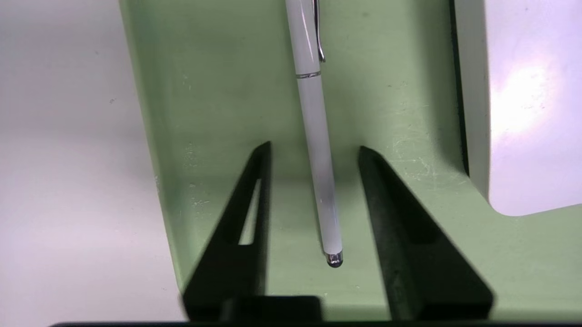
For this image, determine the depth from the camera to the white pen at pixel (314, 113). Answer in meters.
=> ~0.109m
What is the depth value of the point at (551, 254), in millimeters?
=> ~134mm
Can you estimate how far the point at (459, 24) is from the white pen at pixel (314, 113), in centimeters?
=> ~5.5cm
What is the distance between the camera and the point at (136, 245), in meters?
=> ~0.148m
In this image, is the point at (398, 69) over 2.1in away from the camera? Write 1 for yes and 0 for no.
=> 1
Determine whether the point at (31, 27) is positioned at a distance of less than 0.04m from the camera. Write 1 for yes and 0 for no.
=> 0
